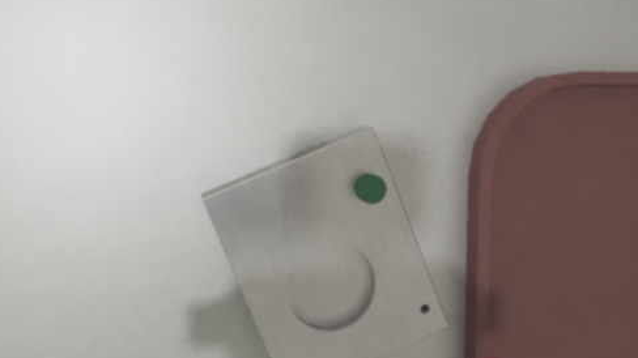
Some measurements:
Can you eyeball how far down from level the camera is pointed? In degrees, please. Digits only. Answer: 77
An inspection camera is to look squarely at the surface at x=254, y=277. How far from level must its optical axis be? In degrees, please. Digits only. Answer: 90
